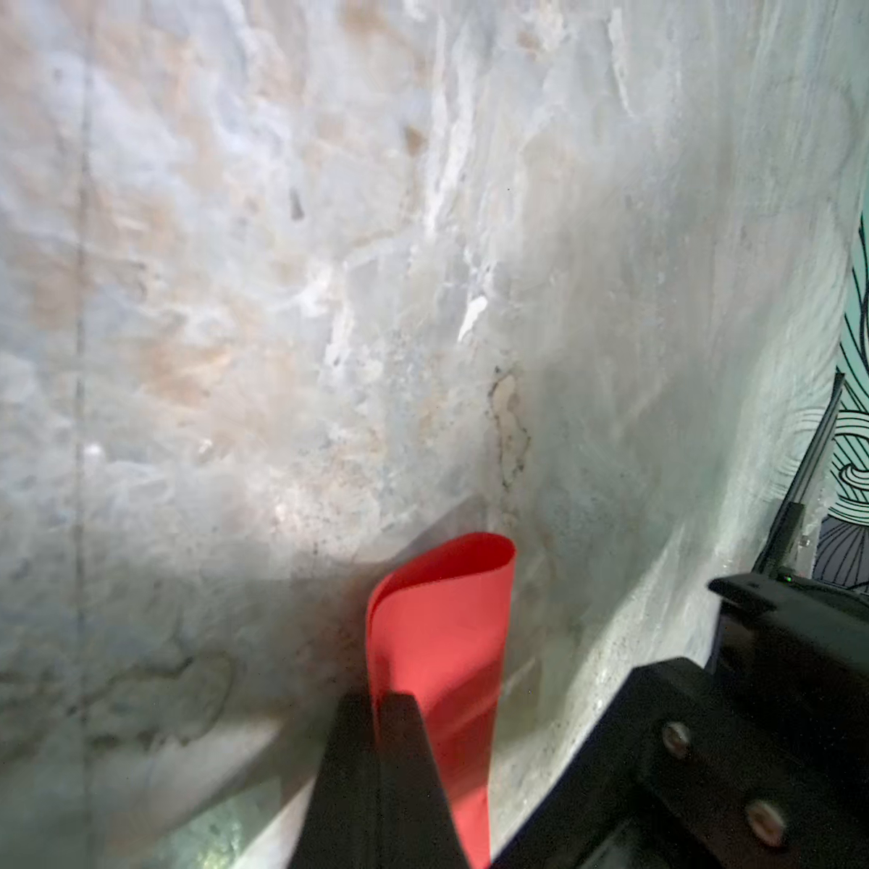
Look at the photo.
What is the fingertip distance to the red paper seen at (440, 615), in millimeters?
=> 24 millimeters
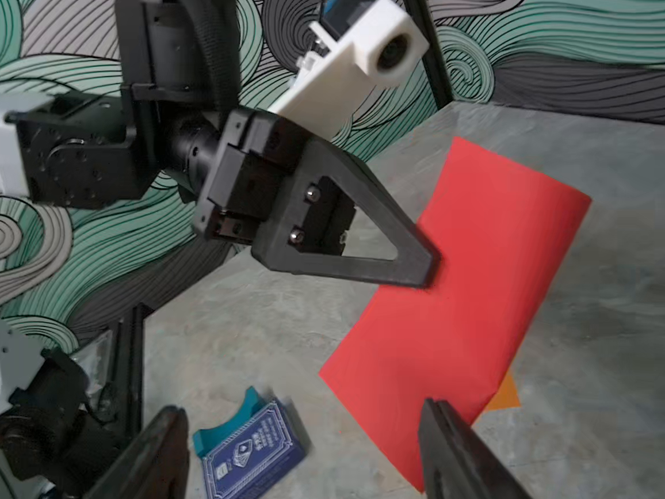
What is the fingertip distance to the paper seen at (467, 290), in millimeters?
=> 86 millimeters
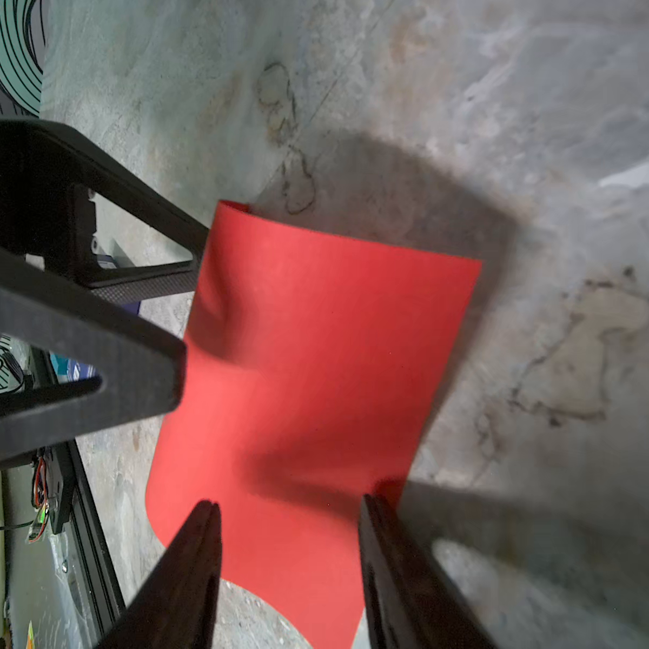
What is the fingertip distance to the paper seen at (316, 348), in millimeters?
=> 45 millimeters
